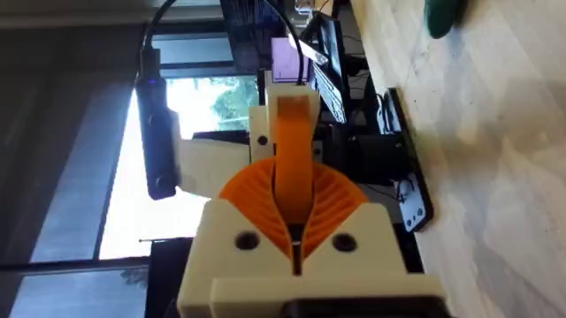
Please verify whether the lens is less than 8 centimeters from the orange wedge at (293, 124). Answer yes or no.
No.

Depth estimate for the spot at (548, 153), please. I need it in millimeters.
213

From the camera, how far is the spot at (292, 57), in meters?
1.816

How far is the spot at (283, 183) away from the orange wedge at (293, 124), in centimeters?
3.2

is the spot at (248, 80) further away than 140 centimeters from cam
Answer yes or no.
Yes.

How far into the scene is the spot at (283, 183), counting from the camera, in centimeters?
14.2

